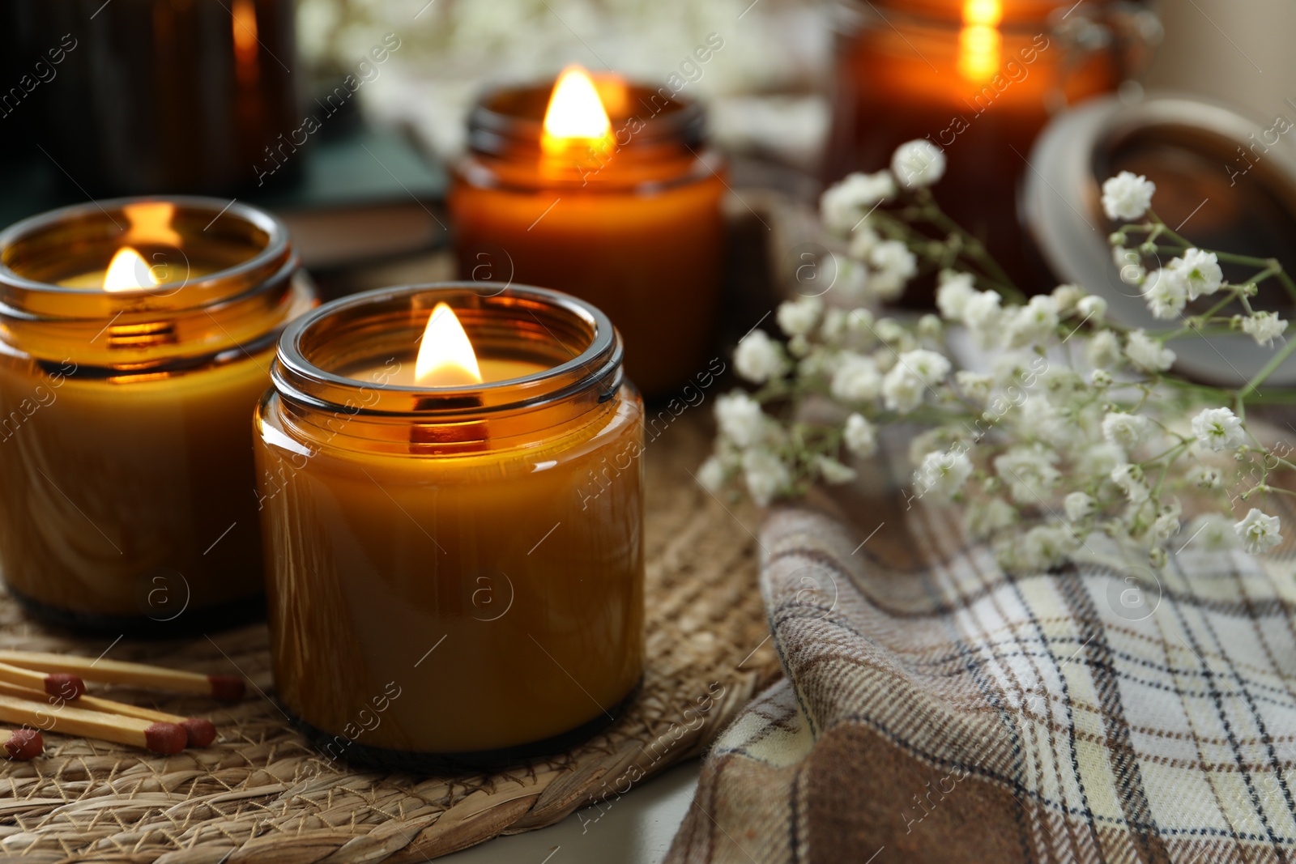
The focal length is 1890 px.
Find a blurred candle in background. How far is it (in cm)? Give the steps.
Position in the image: (600, 211)
Edges: (494, 92), (709, 349)
Apparent span = √((709 − 494)² + (349 − 92)²) = 335 px
True span ≈ 8.7 cm
Distance = focal length × true span ÷ apparent span = 1890 × 8.7 ÷ 335 = 49.1 cm
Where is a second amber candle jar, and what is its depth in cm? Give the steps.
Position in the image: (454, 529)
Edges: (454, 284), (454, 762)
Apparent span = 762 − 284 = 478 px
True span ≈ 8.8 cm
Distance = focal length × true span ÷ apparent span = 1890 × 8.8 ÷ 478 = 34.8 cm
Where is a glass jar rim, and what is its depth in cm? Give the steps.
Position in the image: (445, 397)
Edges: (276, 359), (621, 349)
Apparent span = √((621 − 276)² + (359 − 349)²) = 345 px
True span ≈ 6.4 cm
Distance = focal length × true span ÷ apparent span = 1890 × 6.4 ÷ 345 = 35.1 cm
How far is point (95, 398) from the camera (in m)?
0.38
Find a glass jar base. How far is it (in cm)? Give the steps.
Position in the image: (460, 758)
Edges: (308, 740), (619, 719)
Apparent span = √((619 − 308)² + (740 − 719)²) = 312 px
True span ≈ 5.9 cm
Distance = focal length × true span ÷ apparent span = 1890 × 5.9 ÷ 312 = 35.7 cm
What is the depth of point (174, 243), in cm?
42.5
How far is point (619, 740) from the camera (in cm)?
37.0
